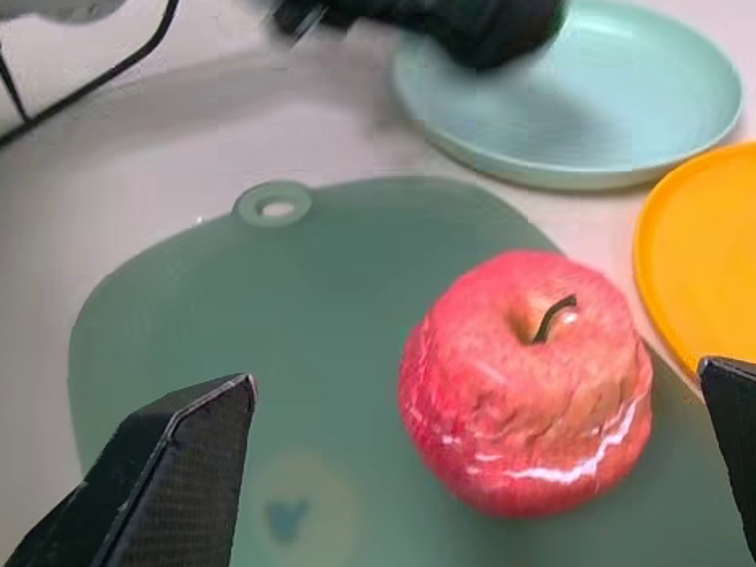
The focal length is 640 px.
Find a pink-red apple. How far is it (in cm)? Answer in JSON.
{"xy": [527, 364], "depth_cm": 17.2}
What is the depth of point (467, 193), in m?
0.315
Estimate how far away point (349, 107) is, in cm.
36.3
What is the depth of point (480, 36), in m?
0.258
